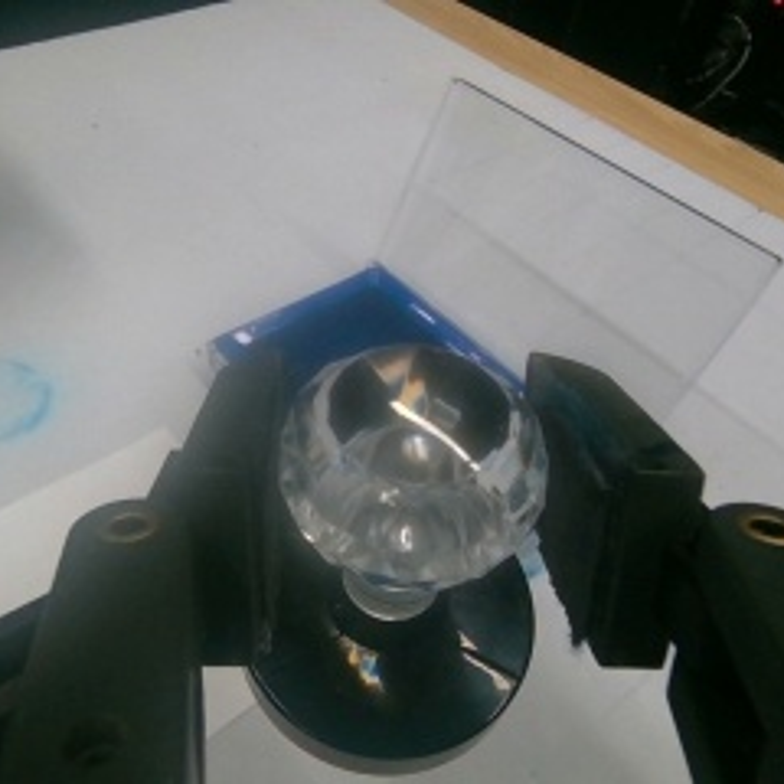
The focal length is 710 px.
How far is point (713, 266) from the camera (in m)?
0.220
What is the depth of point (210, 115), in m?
0.422
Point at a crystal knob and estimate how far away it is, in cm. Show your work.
Location: (413, 452)
Edges: (305, 530), (521, 401)
Apparent size = sqrt((521 - 305)**2 + (530 - 401)**2) = 252 px
Physical size ~ 3.1 cm
Depth = focal length * physical size / apparent size = 710 * 3.1 / 252 = 8.7 cm
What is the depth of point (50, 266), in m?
0.324
